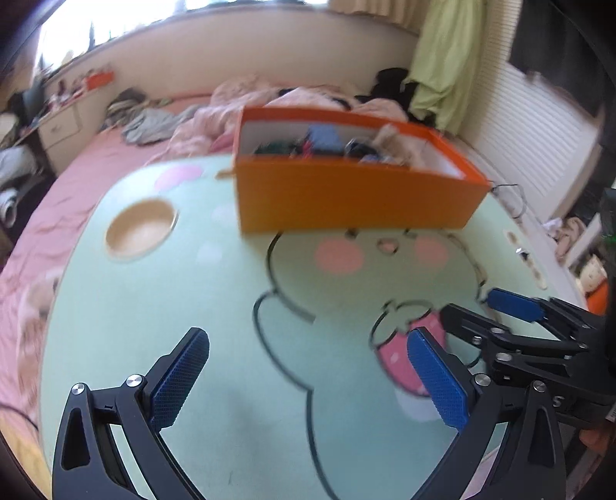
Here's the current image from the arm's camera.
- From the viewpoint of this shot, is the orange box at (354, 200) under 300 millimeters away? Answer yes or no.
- yes
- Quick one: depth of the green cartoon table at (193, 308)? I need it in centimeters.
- around 13.7 centimeters
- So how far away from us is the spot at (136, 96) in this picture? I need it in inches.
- around 33.4 inches
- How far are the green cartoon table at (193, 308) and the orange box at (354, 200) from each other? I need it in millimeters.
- around 134 millimeters
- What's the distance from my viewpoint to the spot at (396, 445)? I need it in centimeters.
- around 9.7 centimeters
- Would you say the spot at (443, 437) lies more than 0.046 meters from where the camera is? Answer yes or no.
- yes
